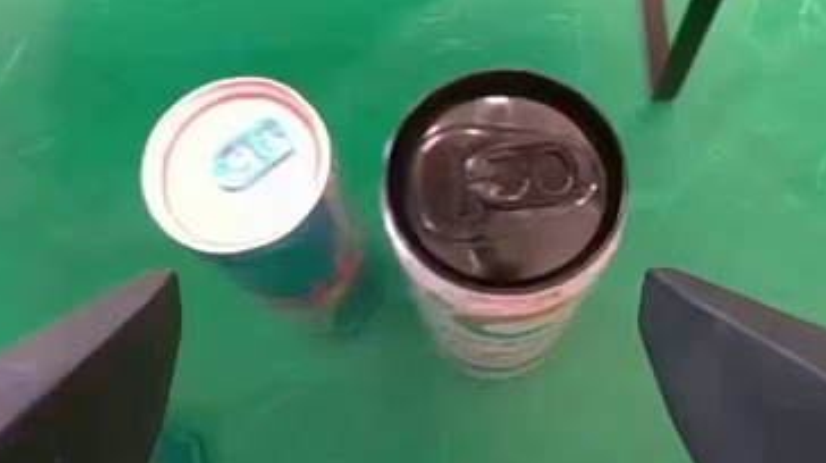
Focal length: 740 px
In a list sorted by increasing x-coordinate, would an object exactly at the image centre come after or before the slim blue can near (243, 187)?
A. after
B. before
A. after
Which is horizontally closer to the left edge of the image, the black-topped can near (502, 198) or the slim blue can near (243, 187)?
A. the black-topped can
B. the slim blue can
B. the slim blue can
